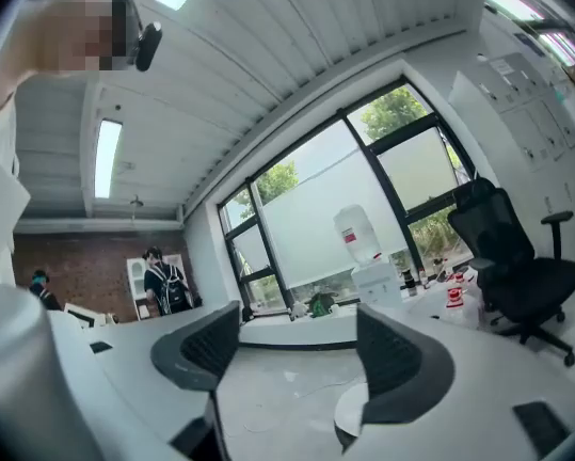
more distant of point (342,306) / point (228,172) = Point (228,172)
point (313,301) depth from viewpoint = 178 cm
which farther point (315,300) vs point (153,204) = Point (153,204)
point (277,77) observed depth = 132 cm
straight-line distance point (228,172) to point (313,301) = 220 cm
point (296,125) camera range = 176 cm
